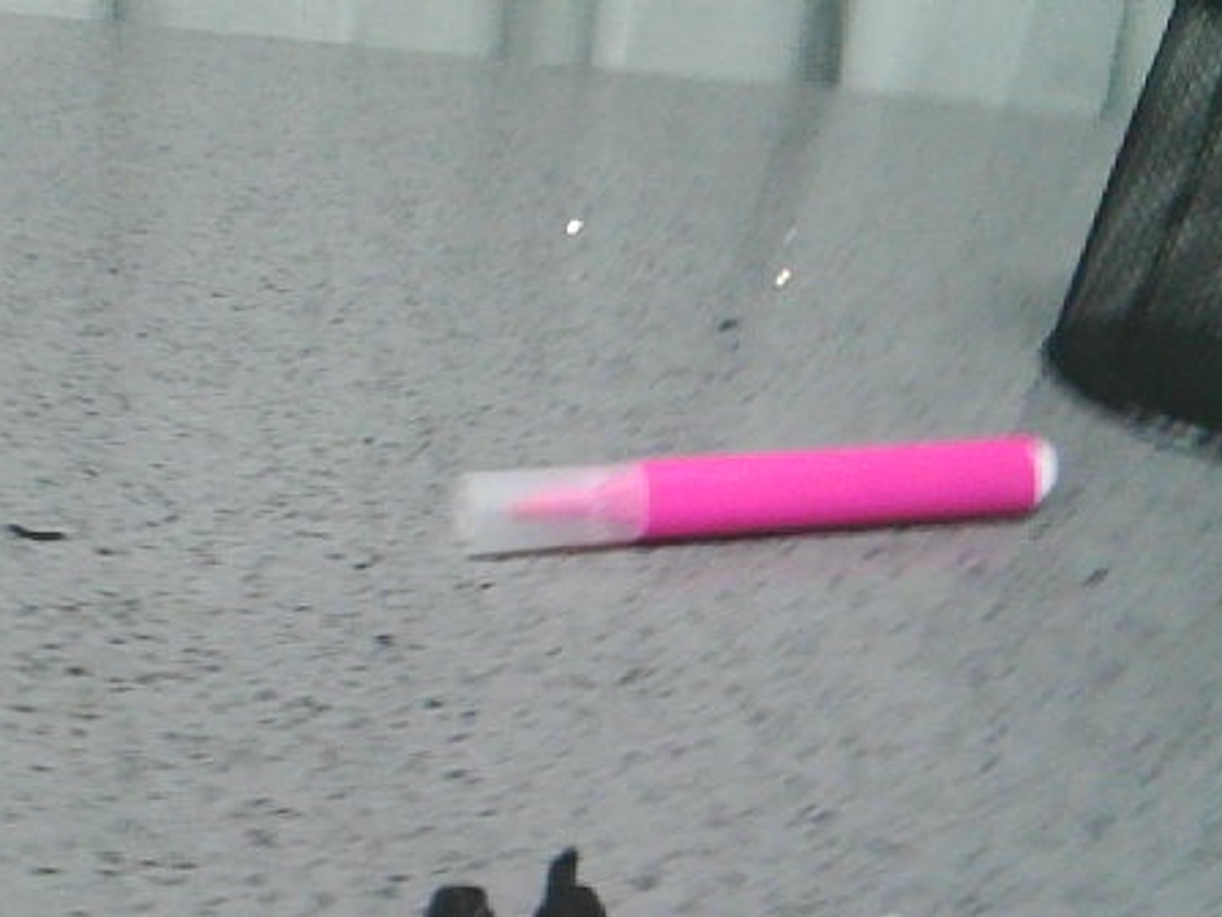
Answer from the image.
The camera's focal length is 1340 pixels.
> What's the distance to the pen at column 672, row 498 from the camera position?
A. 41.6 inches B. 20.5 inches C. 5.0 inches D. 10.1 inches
D
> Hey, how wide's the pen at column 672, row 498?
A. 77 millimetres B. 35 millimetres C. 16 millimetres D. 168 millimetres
C
